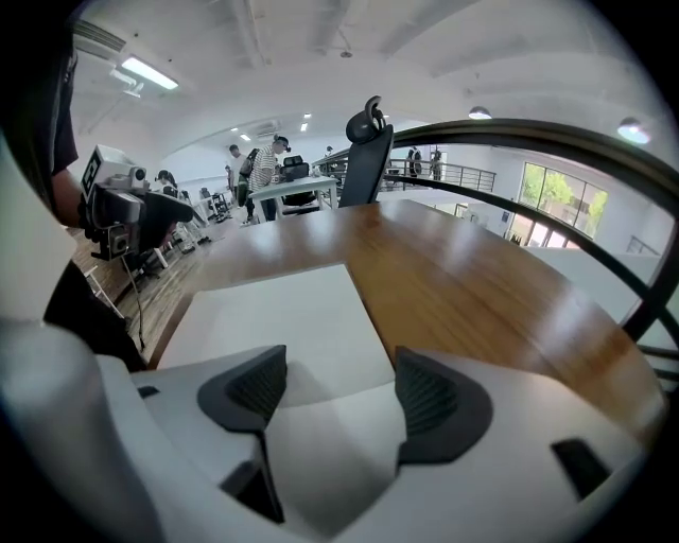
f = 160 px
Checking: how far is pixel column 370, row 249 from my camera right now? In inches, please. Pixel column 370, row 249 sits about 10.2 in away.
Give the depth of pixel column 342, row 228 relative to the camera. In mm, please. Approximately 350 mm.
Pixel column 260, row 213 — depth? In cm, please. Depth: 139.6 cm.
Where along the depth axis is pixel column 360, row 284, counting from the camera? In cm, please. The depth is 18.8 cm.
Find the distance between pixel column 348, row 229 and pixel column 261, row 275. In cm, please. Roughly 20.2 cm in a straight line.
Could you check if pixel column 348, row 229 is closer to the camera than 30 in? Yes.
